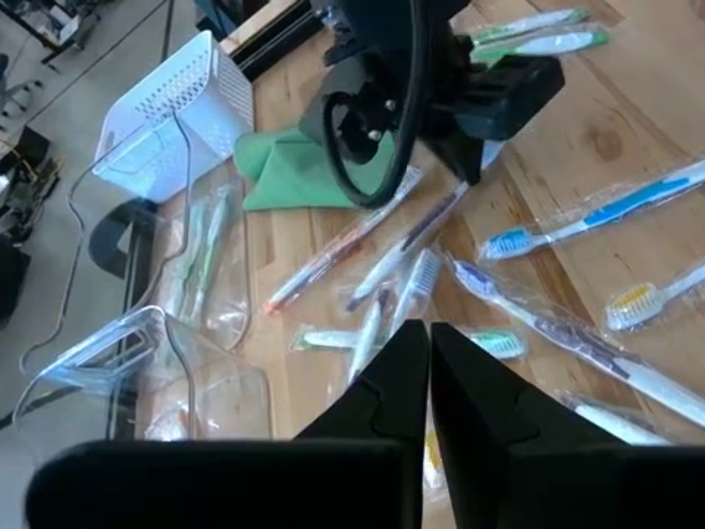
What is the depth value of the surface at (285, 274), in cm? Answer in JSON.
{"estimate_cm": 44}

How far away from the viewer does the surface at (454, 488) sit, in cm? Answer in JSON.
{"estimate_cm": 8}

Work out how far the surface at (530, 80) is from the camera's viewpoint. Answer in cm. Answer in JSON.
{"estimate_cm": 24}

